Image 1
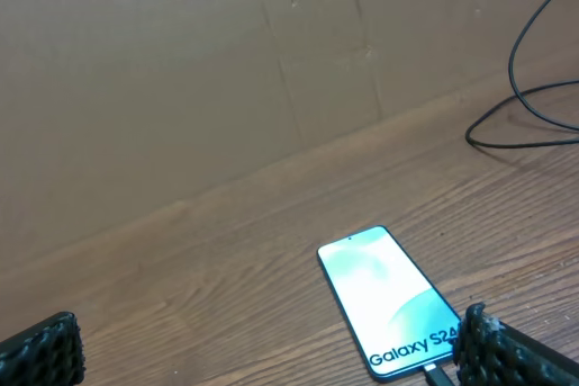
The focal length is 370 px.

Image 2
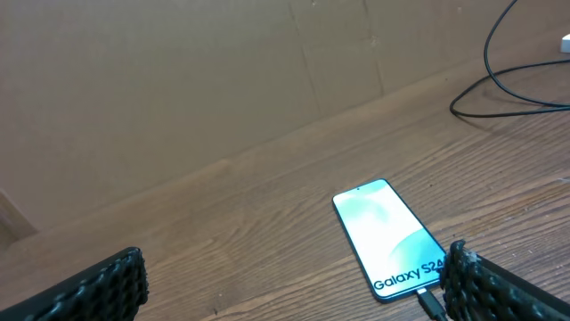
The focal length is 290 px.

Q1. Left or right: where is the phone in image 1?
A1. right

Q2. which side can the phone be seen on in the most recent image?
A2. right

